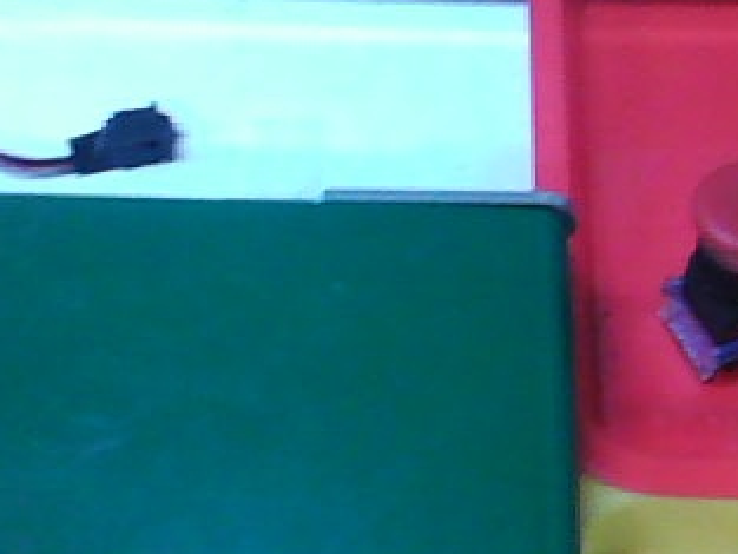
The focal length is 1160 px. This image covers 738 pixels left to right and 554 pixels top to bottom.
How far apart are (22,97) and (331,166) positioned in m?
0.135

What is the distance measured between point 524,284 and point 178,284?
10.6 centimetres

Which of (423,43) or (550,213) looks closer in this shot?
(550,213)

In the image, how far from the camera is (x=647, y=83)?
18.87 inches

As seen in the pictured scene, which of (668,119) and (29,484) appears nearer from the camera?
(29,484)

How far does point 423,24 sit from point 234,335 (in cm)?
21.0

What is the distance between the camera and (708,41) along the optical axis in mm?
490

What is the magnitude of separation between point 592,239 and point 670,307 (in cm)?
4.7

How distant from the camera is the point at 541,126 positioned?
43.0cm

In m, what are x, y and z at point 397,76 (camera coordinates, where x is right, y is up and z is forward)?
(0.012, 0.083, 0.488)

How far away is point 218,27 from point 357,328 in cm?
21.1

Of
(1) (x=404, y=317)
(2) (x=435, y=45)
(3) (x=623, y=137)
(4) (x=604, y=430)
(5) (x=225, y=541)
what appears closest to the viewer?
(5) (x=225, y=541)

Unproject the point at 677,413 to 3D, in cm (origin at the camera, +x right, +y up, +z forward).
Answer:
(10.7, -4.7, 39.9)

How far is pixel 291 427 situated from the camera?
1.084 feet

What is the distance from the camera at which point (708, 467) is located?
0.357 meters

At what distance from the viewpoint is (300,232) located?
365 millimetres

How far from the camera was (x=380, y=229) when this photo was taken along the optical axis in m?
0.364

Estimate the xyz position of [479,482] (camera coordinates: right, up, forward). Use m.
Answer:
(0.031, -0.057, 0.319)

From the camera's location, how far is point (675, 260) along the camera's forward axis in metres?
0.434

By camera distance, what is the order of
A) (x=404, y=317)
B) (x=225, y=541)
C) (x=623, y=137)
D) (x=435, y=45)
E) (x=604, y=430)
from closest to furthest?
(x=225, y=541) < (x=404, y=317) < (x=604, y=430) < (x=623, y=137) < (x=435, y=45)

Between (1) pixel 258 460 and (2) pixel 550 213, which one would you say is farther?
(2) pixel 550 213

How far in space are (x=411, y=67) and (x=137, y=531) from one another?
0.816 ft

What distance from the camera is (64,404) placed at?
1.109 feet
